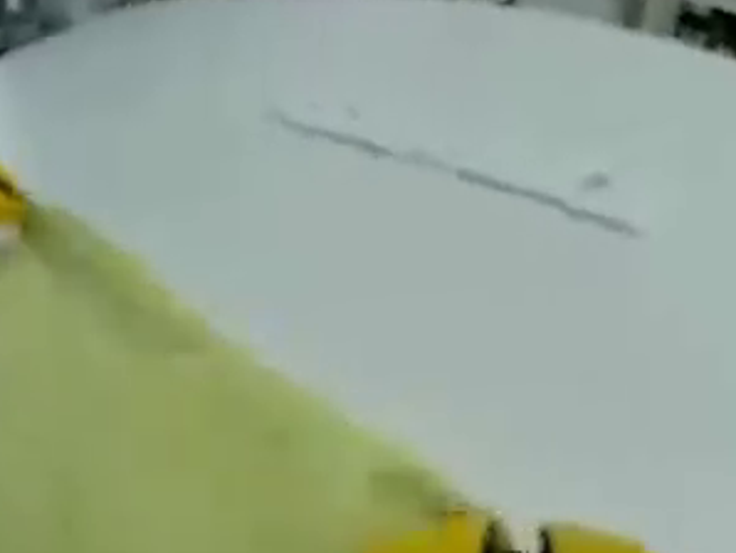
farther from lens, pixel (282,462) or pixel (95,198):
pixel (95,198)
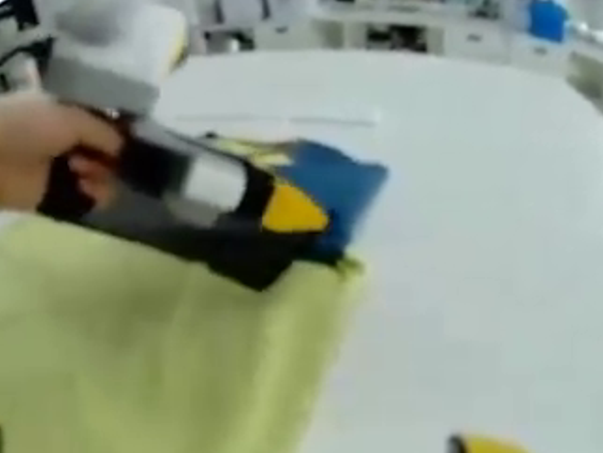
farther from lens, pixel (360,420) or pixel (319,364):
pixel (319,364)
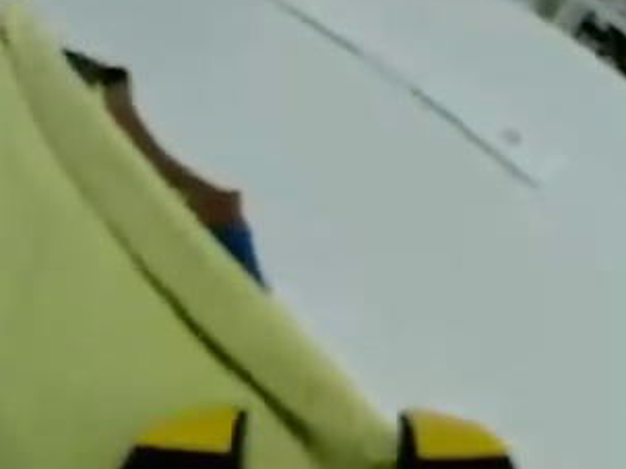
farther from lens, pixel (596,151) or pixel (137,393):
pixel (596,151)
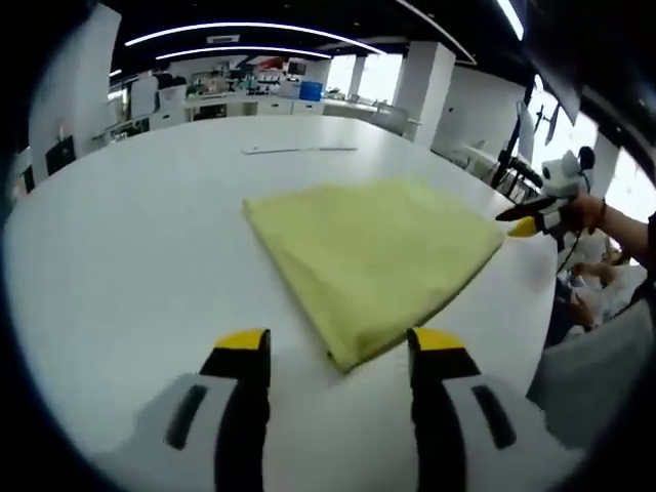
farther from lens, pixel (472,238) or pixel (292,281):
pixel (472,238)
